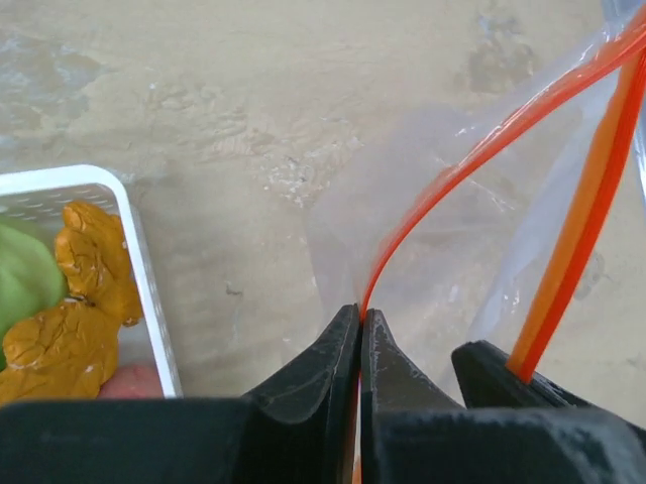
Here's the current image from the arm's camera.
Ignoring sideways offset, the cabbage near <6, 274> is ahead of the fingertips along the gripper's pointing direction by 5.4 cm.
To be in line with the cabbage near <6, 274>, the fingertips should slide 18.5 cm to the left.
